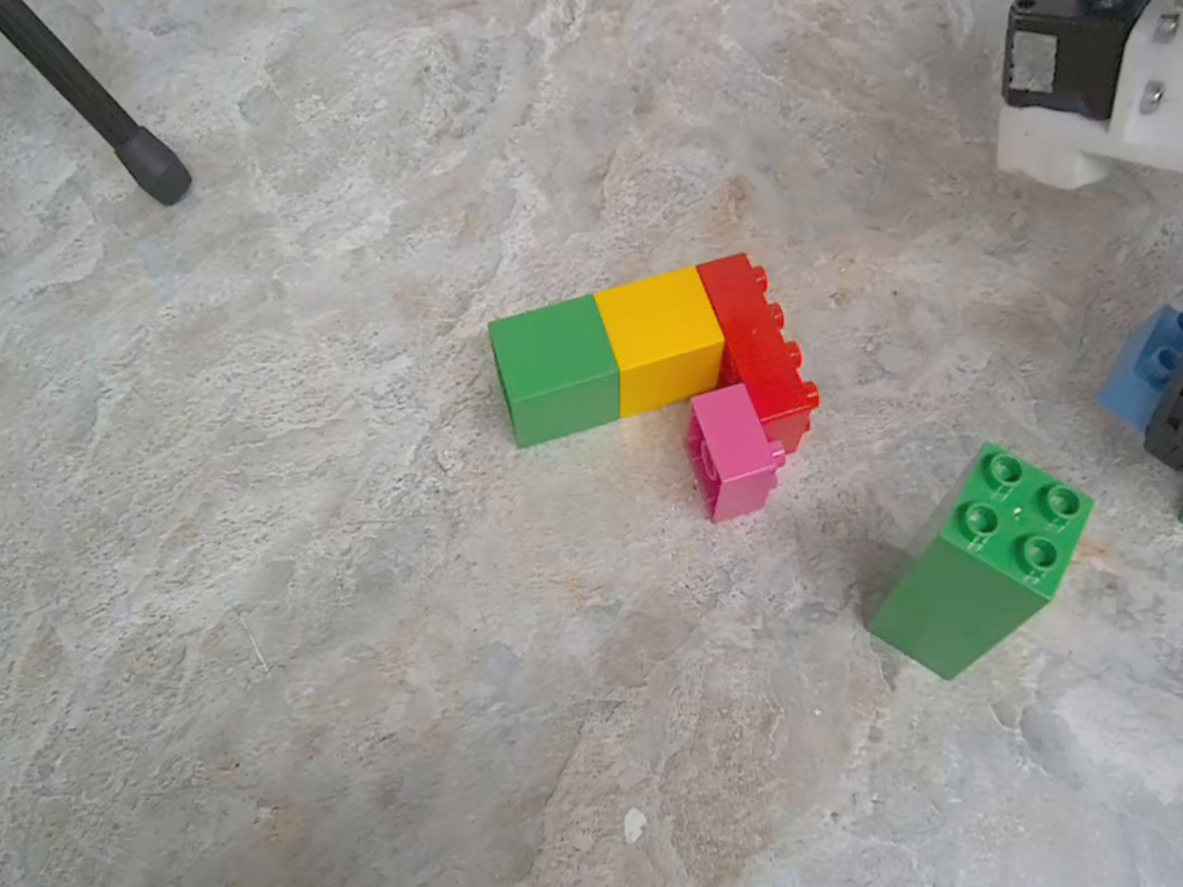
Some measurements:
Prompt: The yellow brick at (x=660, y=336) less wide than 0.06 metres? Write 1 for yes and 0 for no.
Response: 1

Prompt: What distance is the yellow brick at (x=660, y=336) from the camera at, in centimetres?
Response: 31 centimetres or so.

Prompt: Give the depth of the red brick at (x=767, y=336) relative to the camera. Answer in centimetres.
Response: 31 centimetres, roughly.

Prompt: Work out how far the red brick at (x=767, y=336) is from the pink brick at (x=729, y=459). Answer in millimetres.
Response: Somewhere around 45 millimetres.

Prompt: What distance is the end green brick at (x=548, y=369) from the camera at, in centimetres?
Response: Looks like 30 centimetres.

